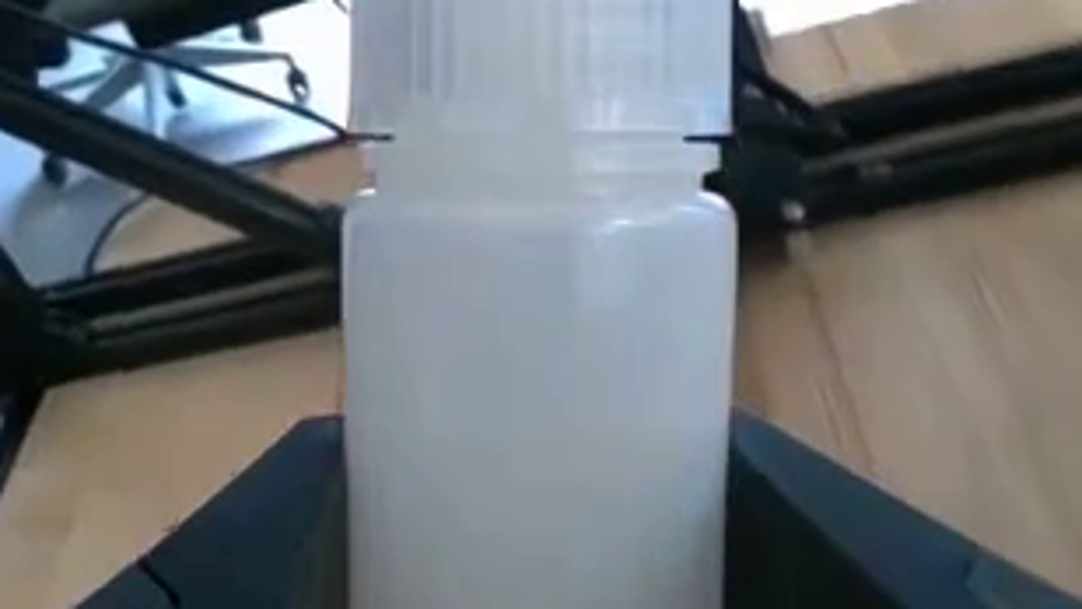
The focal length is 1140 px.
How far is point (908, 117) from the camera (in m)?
0.56
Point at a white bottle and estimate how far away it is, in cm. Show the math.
Location: (537, 320)
Endpoints: (344, 318), (733, 318)
Apparent size = 733 − 344 = 389 px
Real size ≈ 3.2 cm
Distance from the camera = focal length × real size / apparent size = 1140 × 3.2 / 389 = 9.4 cm
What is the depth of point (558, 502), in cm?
8.8
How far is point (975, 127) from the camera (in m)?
0.54
